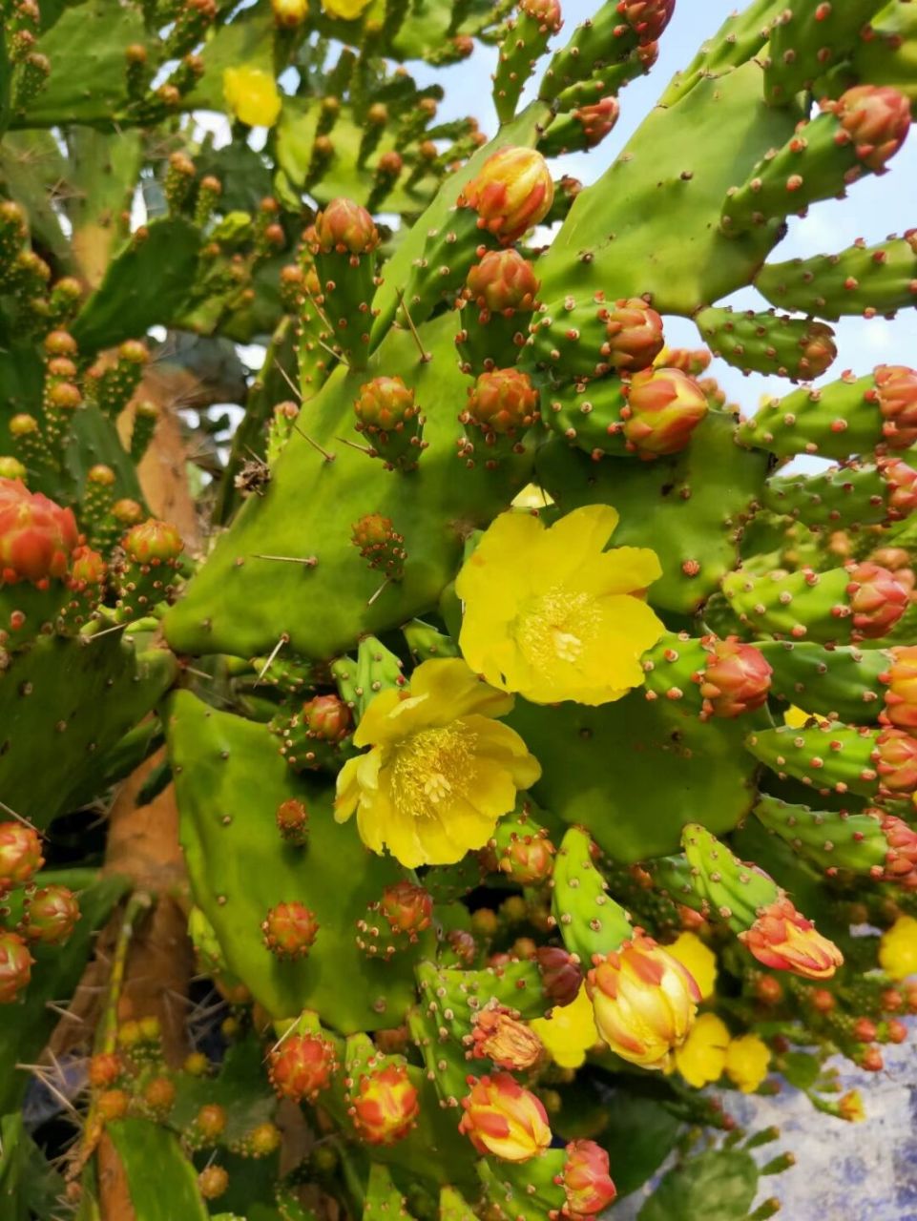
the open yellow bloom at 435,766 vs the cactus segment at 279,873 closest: open yellow bloom
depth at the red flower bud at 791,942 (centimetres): 41.0
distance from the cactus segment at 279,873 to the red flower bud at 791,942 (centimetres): 22.5
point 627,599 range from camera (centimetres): 44.3
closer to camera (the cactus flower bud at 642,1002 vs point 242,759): cactus flower bud at 642,1002
